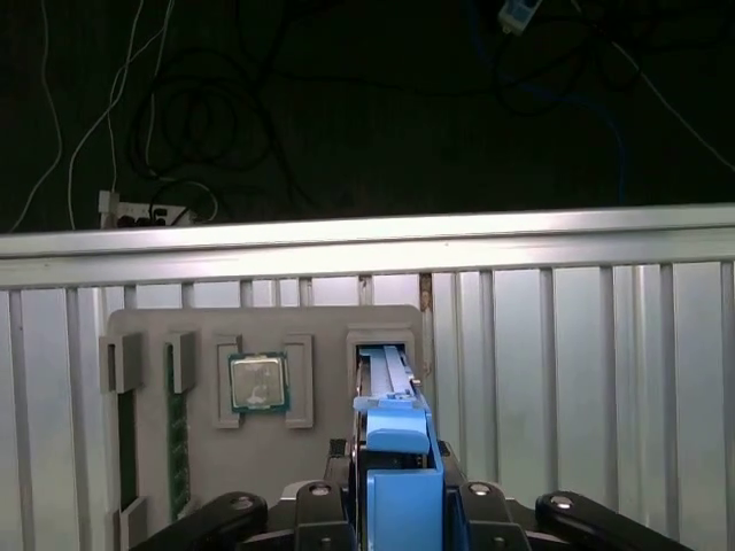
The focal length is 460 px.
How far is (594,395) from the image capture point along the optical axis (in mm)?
300

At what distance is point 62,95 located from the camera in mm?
1130

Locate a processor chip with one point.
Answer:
(258, 382)

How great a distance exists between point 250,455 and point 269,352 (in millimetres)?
70

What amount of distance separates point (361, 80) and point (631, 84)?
0.66 metres

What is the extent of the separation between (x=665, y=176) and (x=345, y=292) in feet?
3.74

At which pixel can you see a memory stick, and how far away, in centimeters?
[178, 441], 28.4 centimeters

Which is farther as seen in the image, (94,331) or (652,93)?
(652,93)

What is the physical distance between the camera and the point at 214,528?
9.5 centimetres

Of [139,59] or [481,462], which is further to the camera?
[139,59]

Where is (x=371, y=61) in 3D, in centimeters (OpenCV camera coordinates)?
(1.5, -54.0, 110.0)

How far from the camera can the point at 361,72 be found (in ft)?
3.61

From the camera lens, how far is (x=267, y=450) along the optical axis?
0.29 m

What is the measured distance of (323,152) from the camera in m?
1.11

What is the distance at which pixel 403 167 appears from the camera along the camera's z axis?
1107 mm

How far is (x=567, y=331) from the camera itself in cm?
29.9

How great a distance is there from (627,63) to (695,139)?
0.25 metres

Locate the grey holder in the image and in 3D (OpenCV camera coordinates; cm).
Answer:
[323,327], at (-2.7, 2.8, 29.2)

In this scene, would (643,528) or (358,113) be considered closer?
(643,528)

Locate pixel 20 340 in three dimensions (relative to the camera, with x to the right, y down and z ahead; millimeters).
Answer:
(-233, 38, 304)
